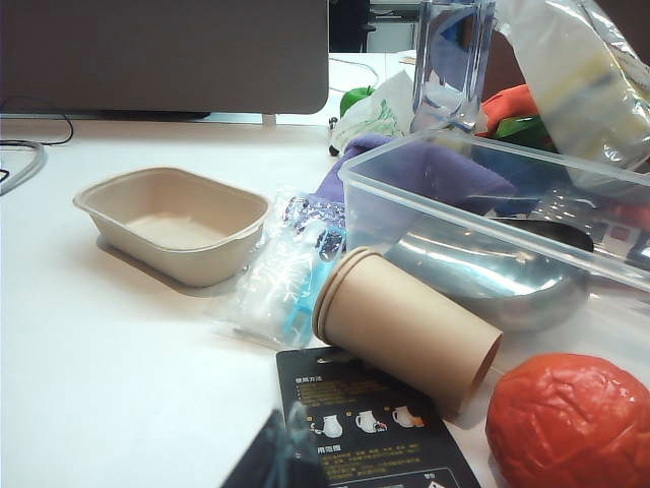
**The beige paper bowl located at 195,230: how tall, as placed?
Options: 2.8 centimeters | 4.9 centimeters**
4.9 centimeters

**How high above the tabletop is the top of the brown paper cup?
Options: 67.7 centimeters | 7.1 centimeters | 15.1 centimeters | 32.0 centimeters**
7.1 centimeters

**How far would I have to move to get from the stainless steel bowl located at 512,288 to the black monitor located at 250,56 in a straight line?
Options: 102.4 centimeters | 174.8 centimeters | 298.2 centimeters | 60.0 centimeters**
60.0 centimeters

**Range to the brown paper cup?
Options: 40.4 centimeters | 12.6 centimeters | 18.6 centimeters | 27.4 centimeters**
27.4 centimeters

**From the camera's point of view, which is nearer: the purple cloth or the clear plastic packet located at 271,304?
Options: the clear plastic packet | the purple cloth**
the clear plastic packet

